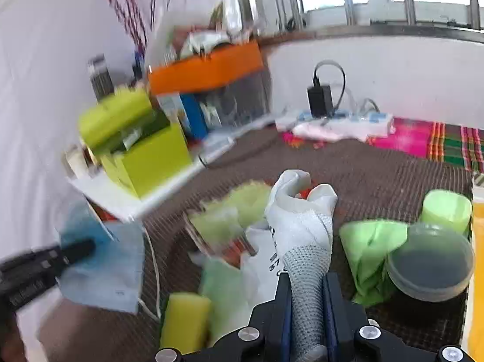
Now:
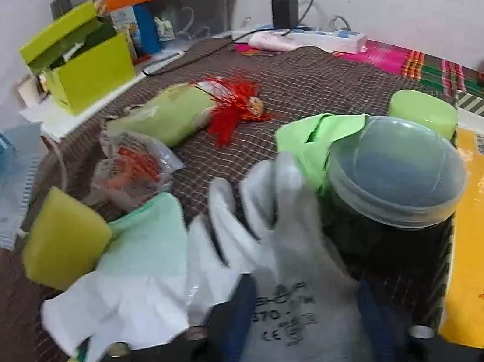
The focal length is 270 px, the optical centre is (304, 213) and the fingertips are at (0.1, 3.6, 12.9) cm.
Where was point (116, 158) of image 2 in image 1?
[216, 255]
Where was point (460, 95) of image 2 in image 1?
[475, 177]
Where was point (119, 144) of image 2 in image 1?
[211, 241]
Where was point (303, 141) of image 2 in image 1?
[365, 245]
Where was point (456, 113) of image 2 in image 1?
[471, 200]
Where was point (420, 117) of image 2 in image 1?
[445, 217]
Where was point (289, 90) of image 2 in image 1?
[341, 187]
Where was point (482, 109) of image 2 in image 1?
out of view
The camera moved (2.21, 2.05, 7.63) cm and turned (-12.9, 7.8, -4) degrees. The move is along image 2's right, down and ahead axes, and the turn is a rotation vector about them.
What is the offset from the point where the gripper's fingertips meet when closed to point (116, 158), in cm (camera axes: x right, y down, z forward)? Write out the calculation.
Match in image 1: (216, 255)
Lens distortion: too large to triangulate
Depth by eye ≈ 16.6 cm
Right of the camera ≈ -14.4 cm
Down from the camera ≈ -4.2 cm
From the fingertips = (right, down, depth) - fingertips = (-14.4, -4.2, 16.6) - (0.1, 3.6, 12.9) = (-14.5, -7.8, 3.7) cm
Would the fingertips close on that exact spot? no
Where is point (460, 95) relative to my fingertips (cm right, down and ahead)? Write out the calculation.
Match in image 1: (475, 177)
Lens distortion: too large to triangulate
Depth by eye ≈ 21.9 cm
Right of the camera ≈ 15.6 cm
Down from the camera ≈ -11.8 cm
From the fingertips = (right, down, depth) - fingertips = (15.6, -11.8, 21.9) - (0.1, 3.6, 12.9) = (15.5, -15.4, 9.0) cm
Would the fingertips close on that exact spot? no
